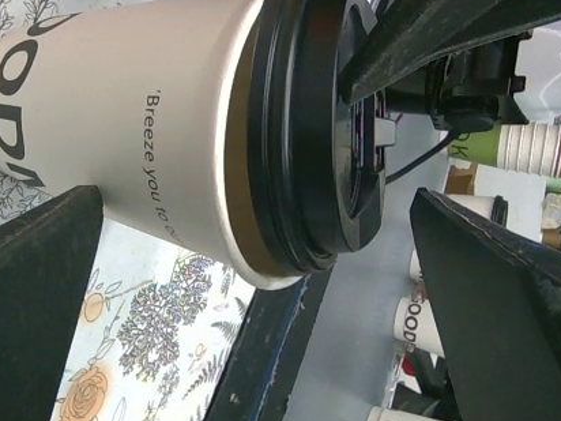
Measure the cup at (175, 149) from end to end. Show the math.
Physical span ≈ 11.0 cm
Edges: (34, 185), (375, 99)
Apparent span = √((375 - 34)² + (185 - 99)²) = 352 px
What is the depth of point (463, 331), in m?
0.112
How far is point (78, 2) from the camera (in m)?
0.213
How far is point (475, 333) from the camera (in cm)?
10.7
